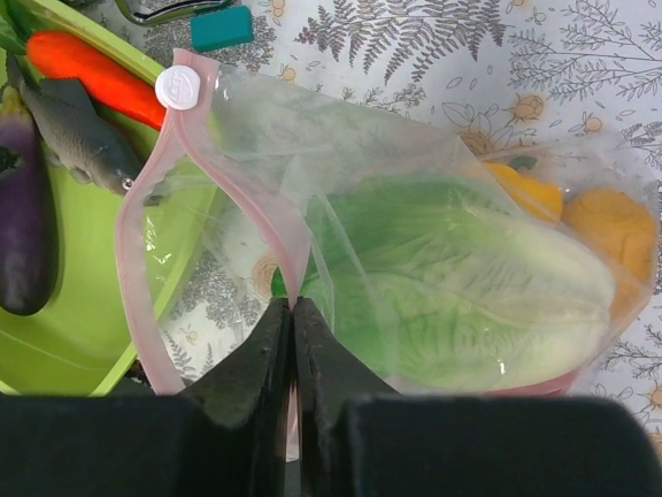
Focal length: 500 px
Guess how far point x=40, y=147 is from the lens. About 16.9 inches.
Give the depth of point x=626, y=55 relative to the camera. About 14.0 inches.
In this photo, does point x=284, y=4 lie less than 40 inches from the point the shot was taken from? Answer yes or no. Yes.
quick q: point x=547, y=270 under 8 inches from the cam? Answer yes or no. No.
